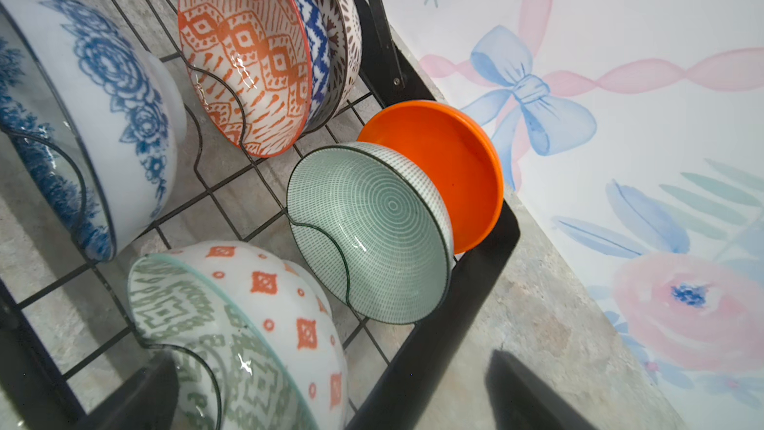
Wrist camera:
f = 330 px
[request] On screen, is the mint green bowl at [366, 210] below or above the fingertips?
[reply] above
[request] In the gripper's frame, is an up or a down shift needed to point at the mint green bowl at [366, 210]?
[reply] down
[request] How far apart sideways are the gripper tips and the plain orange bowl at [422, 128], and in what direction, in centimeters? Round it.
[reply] right by 6 centimeters
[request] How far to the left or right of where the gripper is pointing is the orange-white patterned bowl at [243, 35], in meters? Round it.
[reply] left by 0.06 meters
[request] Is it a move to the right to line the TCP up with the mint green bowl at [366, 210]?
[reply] yes
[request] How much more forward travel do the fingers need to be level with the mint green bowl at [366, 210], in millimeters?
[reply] 128 millimeters
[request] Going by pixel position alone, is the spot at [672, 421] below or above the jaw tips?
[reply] below
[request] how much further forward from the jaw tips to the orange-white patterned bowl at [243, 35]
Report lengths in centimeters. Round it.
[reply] 20 centimeters
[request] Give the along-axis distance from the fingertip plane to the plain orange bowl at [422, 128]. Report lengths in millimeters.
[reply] 160 millimeters
